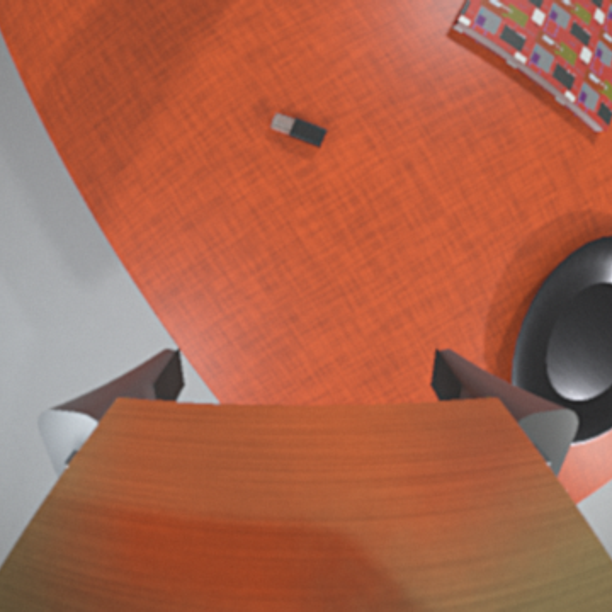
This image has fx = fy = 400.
Estimate the distance between the fingertips and the plug near (300, 130).
A. 203 mm
B. 124 mm
C. 75 mm
Answer: A
Tool frame: the surface at (184, 136)'s up/down offset from the tool axis?
A. 99 mm down
B. 99 mm up
Answer: B
What advance is still needed to bring the fingertips level with the plate near (597, 334)?
A. 172 mm
B. 329 mm
Answer: A
how far forward must the claw go to be level with the surface at (442, 340)
A. 179 mm
B. 122 mm
C. 84 mm
Answer: A
Forward distance along the gripper's pointing direction, fingertips to the surface at (184, 136)?
A. 114 mm
B. 67 mm
C. 193 mm
Answer: C
Do I correct left or right to get aligned with the surface at (442, 340)?
A. right
B. left
Answer: A
Am I, at my fingertips, closer than 400 mm to the surface at (349, 80)?
A. Yes
B. No
Answer: A
